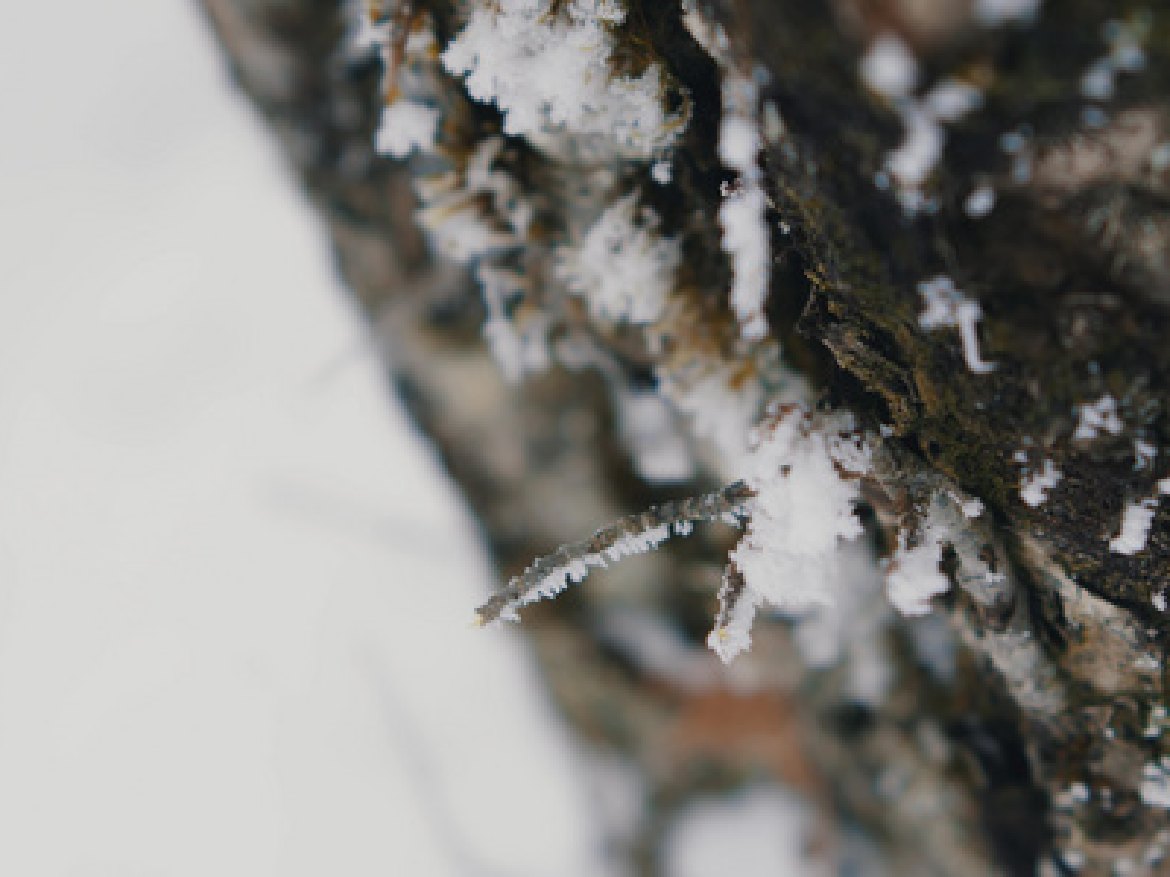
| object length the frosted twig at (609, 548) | 4 cm |
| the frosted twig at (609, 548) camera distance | 17 cm |
